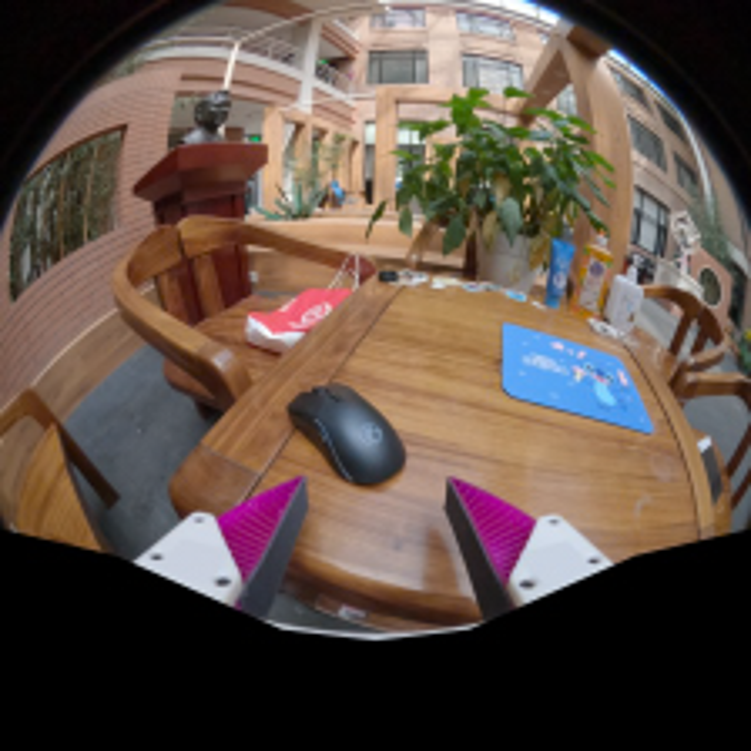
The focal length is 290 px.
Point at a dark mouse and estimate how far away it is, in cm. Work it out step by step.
Location: (357, 440)
Edge pixels: (325, 454), (374, 408)
Span in the image = √((374 - 325)² + (454 - 408)²) = 67 px
True span ≈ 5.7 cm
Distance = focal length × true span / span in the image = 290 × 5.7 / 67 = 24.7 cm
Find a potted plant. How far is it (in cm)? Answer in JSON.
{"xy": [514, 189], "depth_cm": 84.5}
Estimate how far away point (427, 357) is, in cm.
38.1
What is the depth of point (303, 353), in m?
0.377
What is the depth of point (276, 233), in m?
0.857
